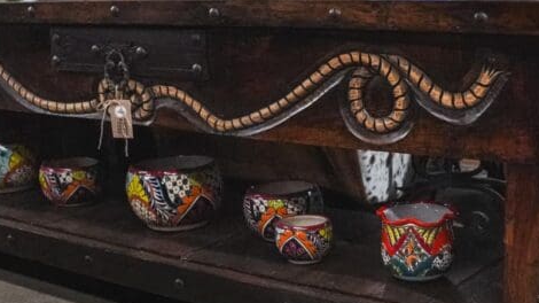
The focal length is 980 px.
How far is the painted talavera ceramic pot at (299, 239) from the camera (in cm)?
197.0
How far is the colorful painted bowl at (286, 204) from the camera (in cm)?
211.7
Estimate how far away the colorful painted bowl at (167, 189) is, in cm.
221.5
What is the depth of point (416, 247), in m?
1.812
